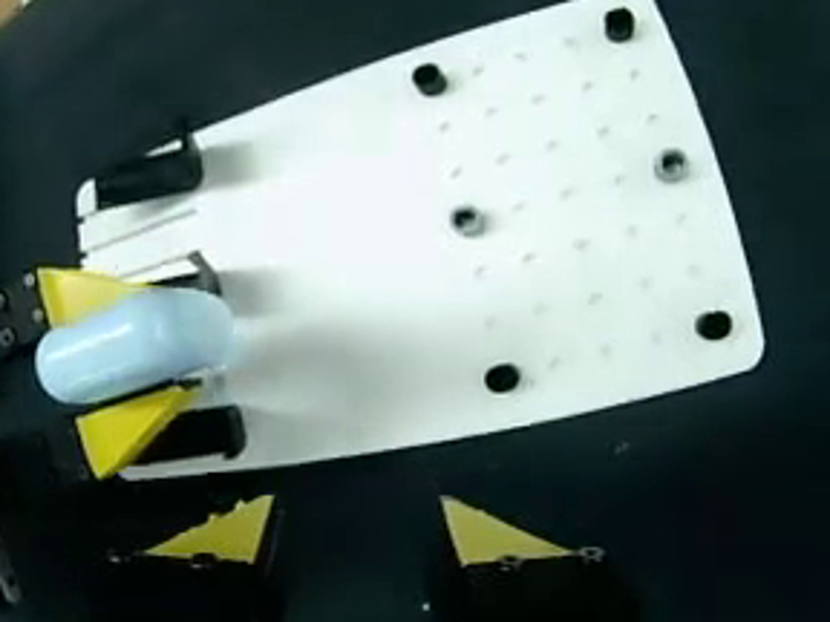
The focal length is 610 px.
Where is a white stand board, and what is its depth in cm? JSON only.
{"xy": [381, 312], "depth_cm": 24.0}
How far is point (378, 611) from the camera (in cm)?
23.9
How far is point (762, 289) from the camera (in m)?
0.195
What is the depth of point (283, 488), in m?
0.259
